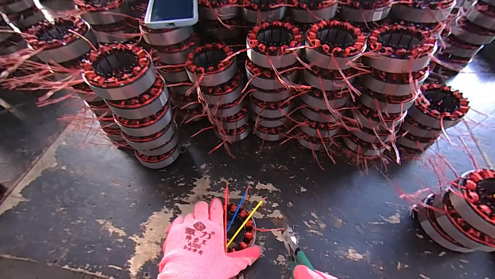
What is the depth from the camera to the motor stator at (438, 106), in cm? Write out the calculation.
Edge pixels: (420, 88), (467, 112)
Real span across the view ≈ 9.7 cm
Apparent span = √((467 - 420)² + (112 - 88)²) = 53 px
Focal length ≈ 210 px
Depth = focal length · real span / apparent span = 210 · 9.7 / 53 = 38.4 cm
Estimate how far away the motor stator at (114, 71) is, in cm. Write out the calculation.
Edge pixels: (82, 73), (156, 73)
Real span across the view ≈ 10.4 cm
Apparent span = 156 - 82 = 74 px
Depth = focal length · real span / apparent span = 210 · 10.4 / 74 = 29.5 cm
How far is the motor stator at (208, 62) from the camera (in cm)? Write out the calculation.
Edge pixels: (185, 64), (237, 64)
Real span across the view ≈ 8.9 cm
Apparent span = 237 - 185 = 52 px
Depth = focal length · real span / apparent span = 210 · 8.9 / 52 = 35.9 cm
